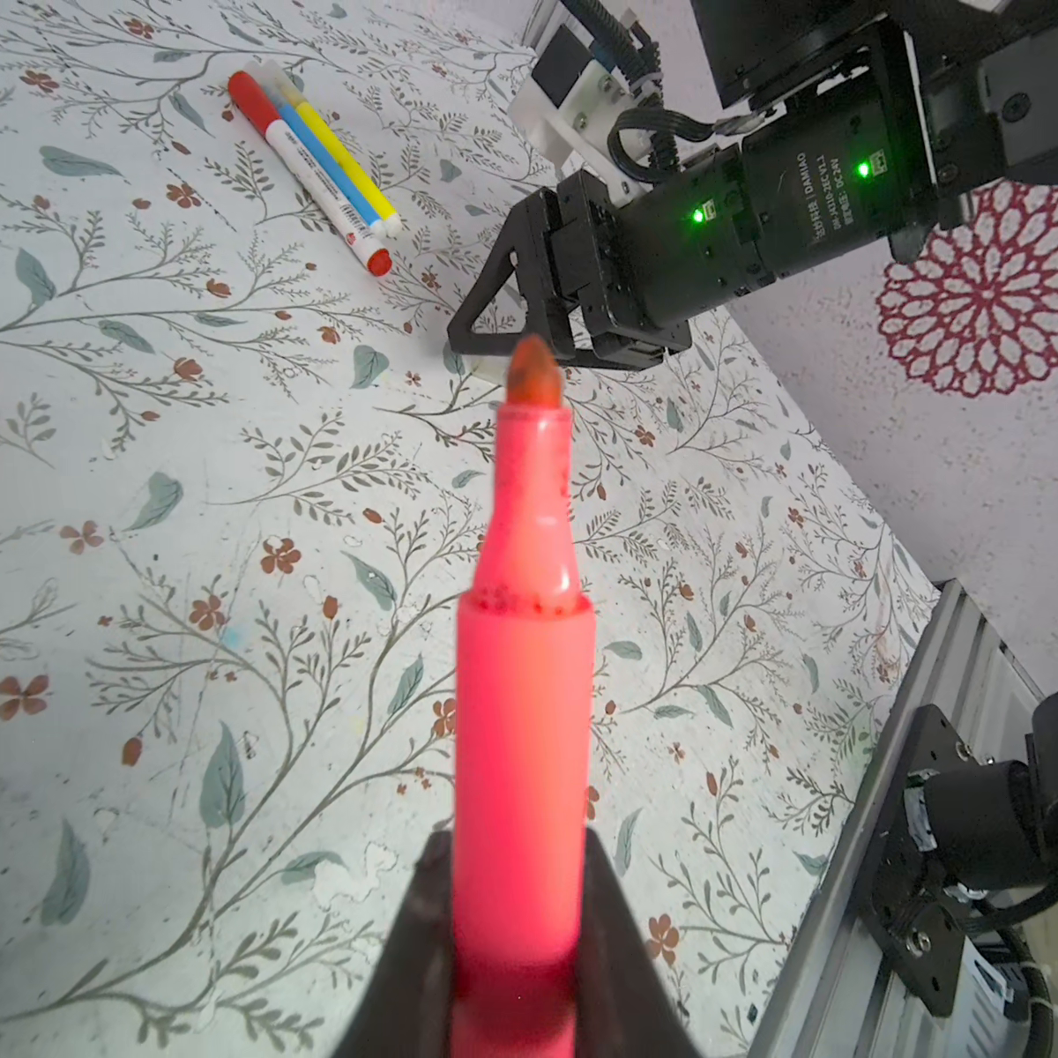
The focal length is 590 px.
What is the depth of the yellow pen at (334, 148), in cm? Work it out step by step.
Real size ≈ 14.8 cm
Endpoints: (271, 64), (399, 234)
Size in pixels = √((399 - 271)² + (234 - 64)²) = 213 px
Depth = focal length · real size / size in pixels = 590 · 14.8 / 213 = 41.0 cm
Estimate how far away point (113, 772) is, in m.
0.19
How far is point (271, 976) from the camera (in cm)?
18.8
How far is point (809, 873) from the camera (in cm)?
32.5
